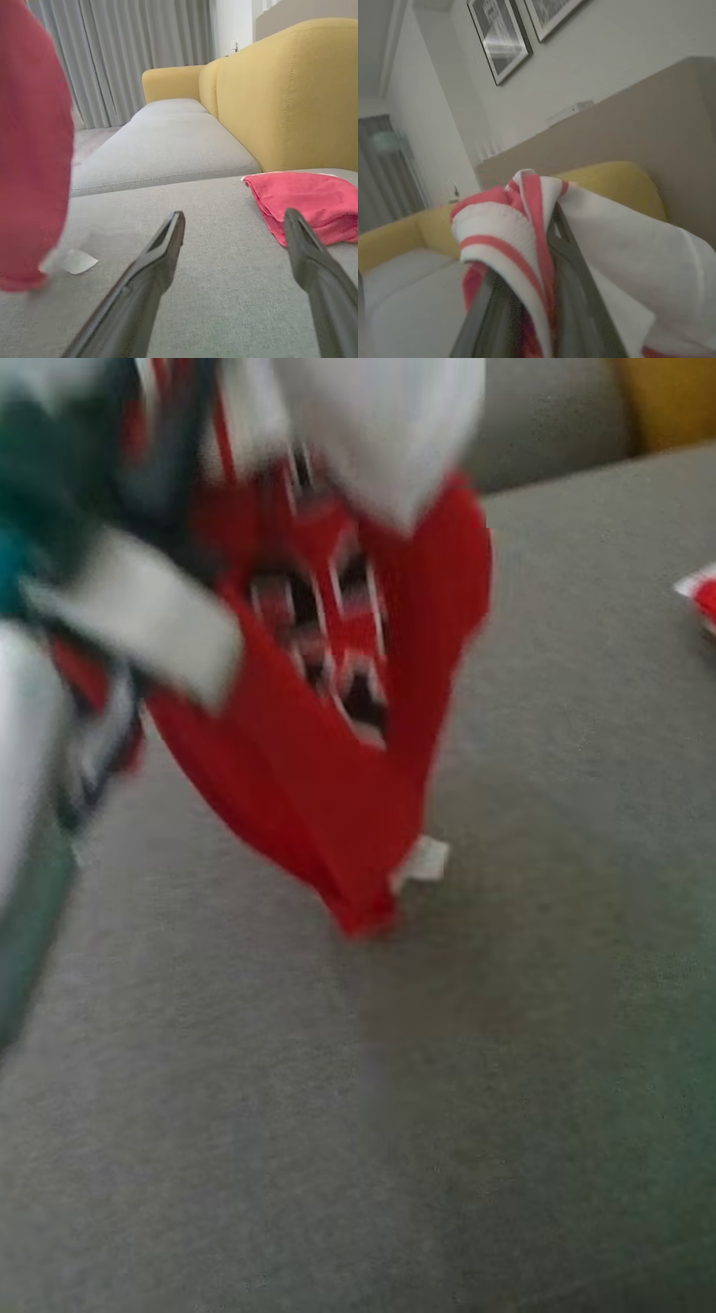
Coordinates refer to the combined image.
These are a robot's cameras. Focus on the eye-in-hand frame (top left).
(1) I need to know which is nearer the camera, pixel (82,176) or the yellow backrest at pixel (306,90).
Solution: the yellow backrest at pixel (306,90)
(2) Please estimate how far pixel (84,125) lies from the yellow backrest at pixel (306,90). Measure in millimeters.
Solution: 3752 millimeters
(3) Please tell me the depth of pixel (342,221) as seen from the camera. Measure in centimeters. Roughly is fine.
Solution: 25 centimeters
